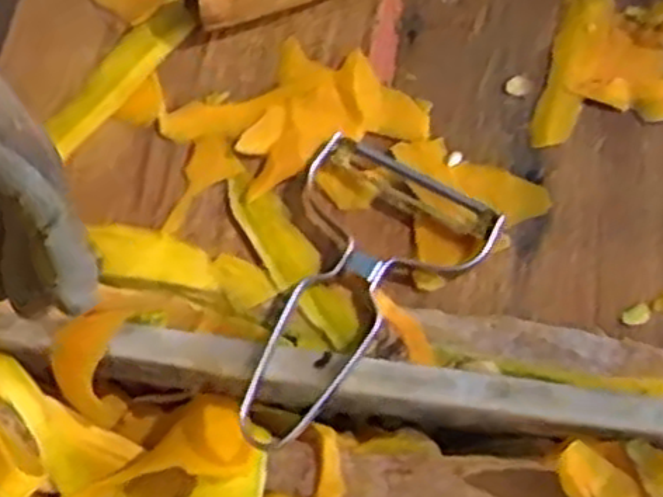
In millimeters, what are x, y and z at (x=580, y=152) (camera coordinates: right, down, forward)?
(119, -46, 439)

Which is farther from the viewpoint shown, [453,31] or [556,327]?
[453,31]

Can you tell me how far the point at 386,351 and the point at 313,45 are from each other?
168 mm

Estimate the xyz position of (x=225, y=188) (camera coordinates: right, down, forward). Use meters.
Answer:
(-0.052, -0.029, 0.454)

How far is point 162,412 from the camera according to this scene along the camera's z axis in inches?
18.16

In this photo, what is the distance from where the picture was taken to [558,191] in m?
0.426

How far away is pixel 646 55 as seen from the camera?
43.9cm

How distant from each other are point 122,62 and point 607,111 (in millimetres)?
246

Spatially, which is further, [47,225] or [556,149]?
[556,149]

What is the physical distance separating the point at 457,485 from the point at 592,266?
0.115 meters

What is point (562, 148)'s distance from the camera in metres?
0.435

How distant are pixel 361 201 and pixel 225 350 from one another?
0.311ft

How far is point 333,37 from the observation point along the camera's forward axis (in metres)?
0.479

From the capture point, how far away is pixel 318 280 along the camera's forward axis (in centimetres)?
42.1

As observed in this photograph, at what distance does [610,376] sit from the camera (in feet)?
1.259

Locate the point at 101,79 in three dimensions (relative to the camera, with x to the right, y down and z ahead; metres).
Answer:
(-0.119, -0.088, 0.482)

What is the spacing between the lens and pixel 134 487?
0.445 m

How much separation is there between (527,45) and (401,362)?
17.4 centimetres

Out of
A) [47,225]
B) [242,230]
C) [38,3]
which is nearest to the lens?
[47,225]

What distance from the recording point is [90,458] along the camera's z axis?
44.0 cm

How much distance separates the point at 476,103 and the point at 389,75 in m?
0.046

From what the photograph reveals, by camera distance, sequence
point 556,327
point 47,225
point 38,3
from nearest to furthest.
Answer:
point 47,225 → point 556,327 → point 38,3

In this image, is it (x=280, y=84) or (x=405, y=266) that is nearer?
(x=405, y=266)
